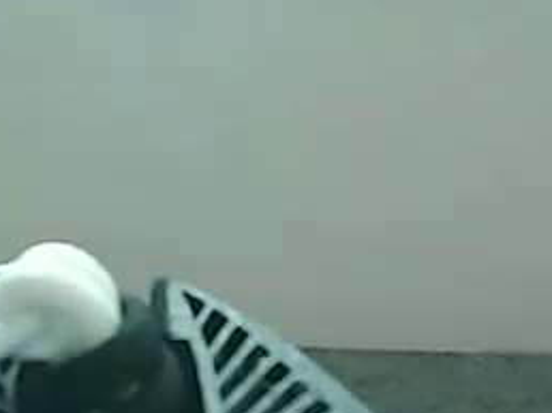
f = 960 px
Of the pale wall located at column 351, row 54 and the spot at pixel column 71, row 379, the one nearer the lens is the spot at pixel column 71, row 379.
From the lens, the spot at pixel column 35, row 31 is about eighteen inches away.
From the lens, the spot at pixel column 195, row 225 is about nineteen inches away.
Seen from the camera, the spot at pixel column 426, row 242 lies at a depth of nineteen inches.
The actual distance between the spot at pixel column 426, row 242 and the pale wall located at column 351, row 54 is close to four inches.
